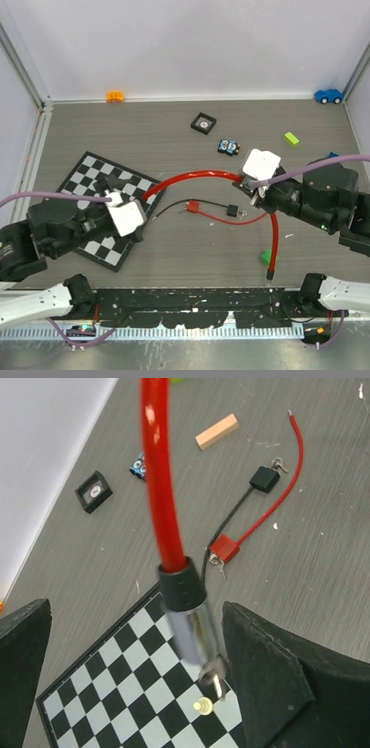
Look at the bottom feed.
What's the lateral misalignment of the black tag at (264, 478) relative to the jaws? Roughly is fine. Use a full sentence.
The lateral offset of the black tag at (264, 478) from the gripper fingertips is 188 millimetres right.
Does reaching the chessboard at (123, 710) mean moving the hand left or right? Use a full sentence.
Aligning the TCP with the chessboard at (123, 710) requires a shift to the left.
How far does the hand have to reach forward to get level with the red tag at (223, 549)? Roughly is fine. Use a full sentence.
Projected onto the approach axis, the distance from the fingertips to the red tag at (223, 549) comes to 252 millimetres.
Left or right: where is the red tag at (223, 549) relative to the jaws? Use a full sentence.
Relative to the end effector, the red tag at (223, 549) falls on the right.
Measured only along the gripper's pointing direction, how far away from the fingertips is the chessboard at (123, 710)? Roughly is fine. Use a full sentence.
Counting only the direction the gripper points, the chessboard at (123, 710) is ahead of the jaw tips by 68 millimetres.
